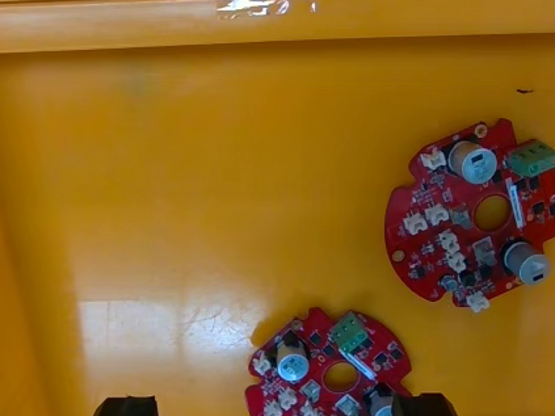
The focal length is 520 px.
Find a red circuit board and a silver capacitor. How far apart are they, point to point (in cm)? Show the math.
Red circuit board: at (537, 211), depth ~ 25.0 cm
Silver capacitor: at (524, 261), depth ~ 24.0 cm
Offset across the image ~ 2.5 cm
Depth offset = 25.0 - 24.0 = 1.0 cm
Distance = sqrt(offset across the image**2 + depth offset**2) = sqrt(2.5**2 + 1.0**2) = 2.7 cm
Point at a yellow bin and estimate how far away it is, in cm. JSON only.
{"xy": [202, 66], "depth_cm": 23.1}
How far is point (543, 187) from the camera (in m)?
0.246
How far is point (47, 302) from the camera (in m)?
0.277
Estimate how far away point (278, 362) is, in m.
0.259
